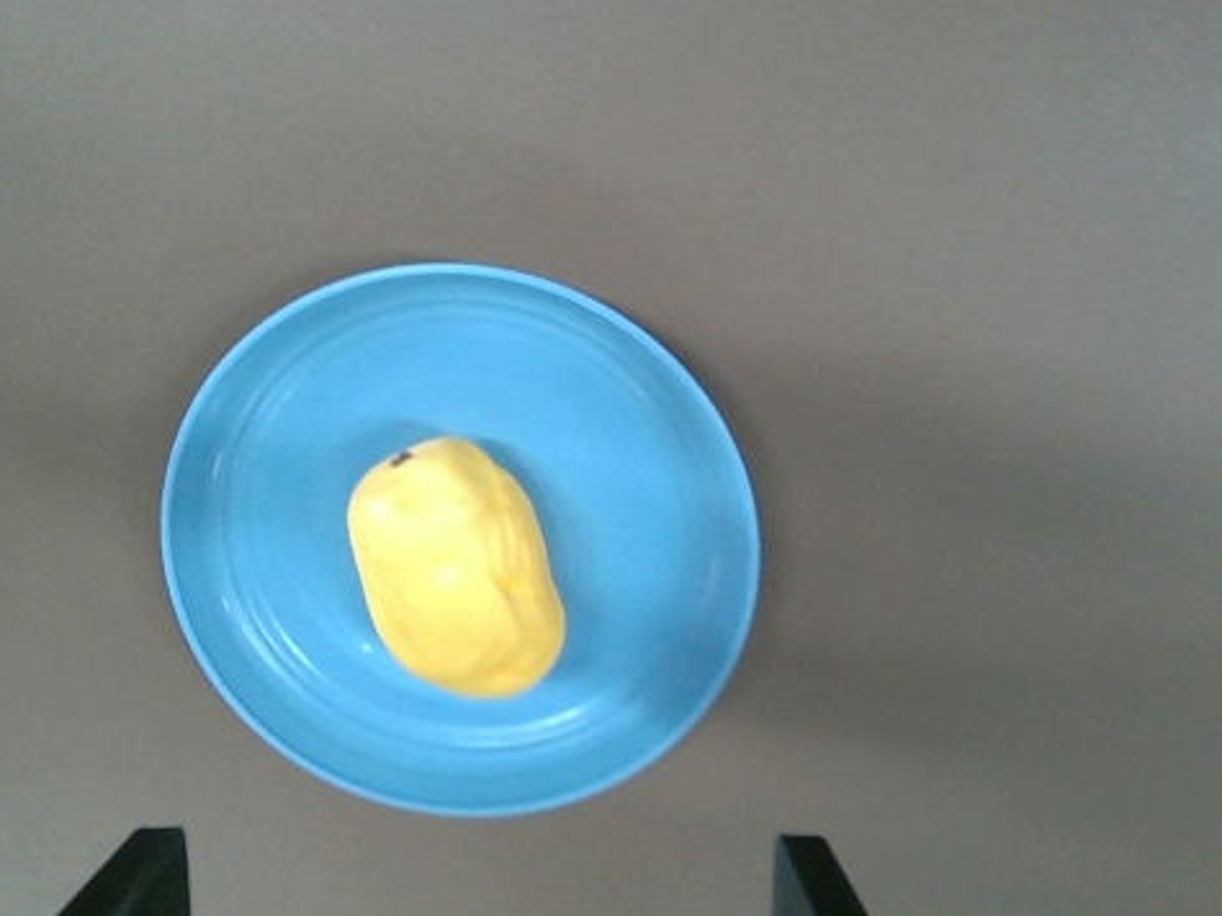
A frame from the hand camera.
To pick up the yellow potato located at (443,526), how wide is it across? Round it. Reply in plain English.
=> The real width of the yellow potato located at (443,526) is roughly 6cm.
